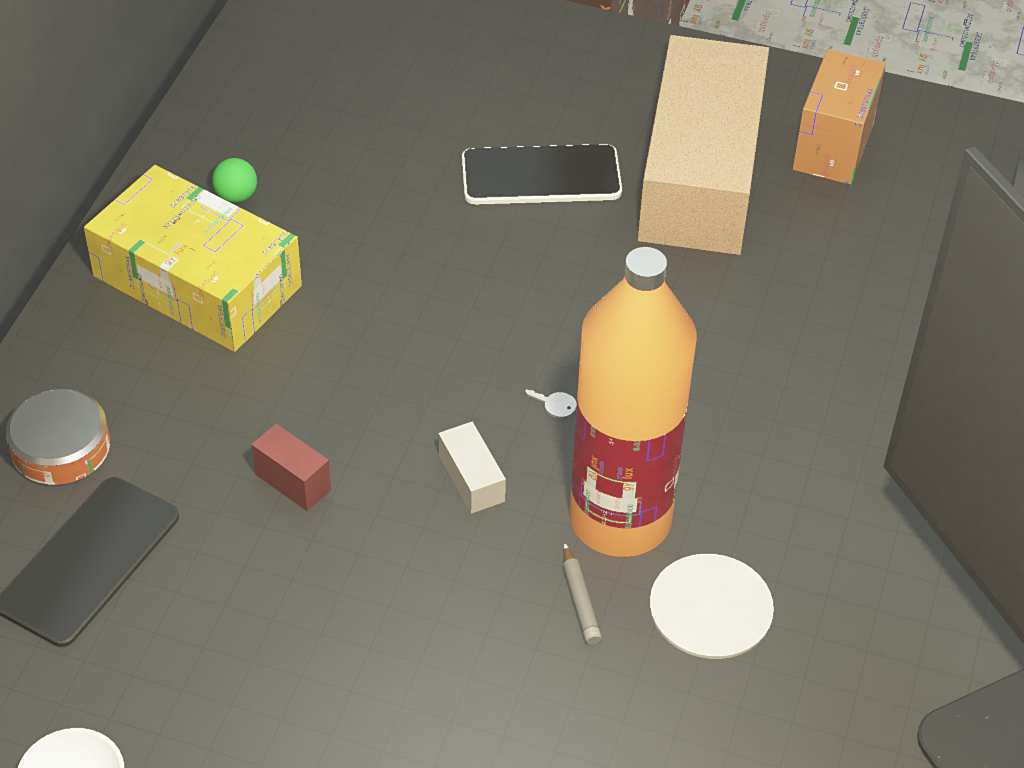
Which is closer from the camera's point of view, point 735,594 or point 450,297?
point 735,594

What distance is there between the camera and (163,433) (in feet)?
5.800

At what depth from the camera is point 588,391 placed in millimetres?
1560

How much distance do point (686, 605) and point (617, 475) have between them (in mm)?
133

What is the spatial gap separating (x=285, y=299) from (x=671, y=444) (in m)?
0.451

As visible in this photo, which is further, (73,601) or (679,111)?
(679,111)

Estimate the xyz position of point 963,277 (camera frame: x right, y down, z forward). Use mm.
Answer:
(322, -76, 1436)

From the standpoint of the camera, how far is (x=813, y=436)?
70.09 inches

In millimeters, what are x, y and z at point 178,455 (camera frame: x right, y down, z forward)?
(-290, 62, 1752)

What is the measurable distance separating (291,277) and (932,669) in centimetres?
67.7

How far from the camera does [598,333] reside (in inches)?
59.89

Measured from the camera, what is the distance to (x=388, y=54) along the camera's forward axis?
210.3cm

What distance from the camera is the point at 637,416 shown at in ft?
5.088

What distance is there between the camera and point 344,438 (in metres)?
1.768

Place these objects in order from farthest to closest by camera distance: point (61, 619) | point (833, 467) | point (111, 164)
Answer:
point (111, 164), point (833, 467), point (61, 619)

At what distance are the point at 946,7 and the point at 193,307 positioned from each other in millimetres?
1924

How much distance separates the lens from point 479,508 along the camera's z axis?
171.7 centimetres
